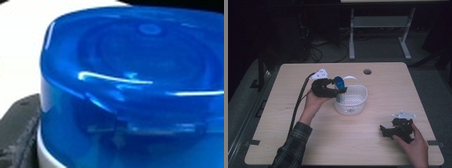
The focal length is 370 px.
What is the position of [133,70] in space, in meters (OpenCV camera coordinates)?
(0.004, -0.003, 0.070)

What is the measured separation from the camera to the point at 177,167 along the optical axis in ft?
0.224

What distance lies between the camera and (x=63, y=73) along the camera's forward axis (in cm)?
7.1

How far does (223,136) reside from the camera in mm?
68

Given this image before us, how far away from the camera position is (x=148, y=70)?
0.231 feet

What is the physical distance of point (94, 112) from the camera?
2.63 inches

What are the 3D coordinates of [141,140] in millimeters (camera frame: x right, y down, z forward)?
(5, 10, 66)

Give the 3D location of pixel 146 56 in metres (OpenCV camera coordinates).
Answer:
(0.007, -0.005, 0.075)

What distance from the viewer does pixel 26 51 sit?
0.417 m

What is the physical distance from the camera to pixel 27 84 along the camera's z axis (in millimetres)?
373

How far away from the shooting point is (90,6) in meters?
0.525

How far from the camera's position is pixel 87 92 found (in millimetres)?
67
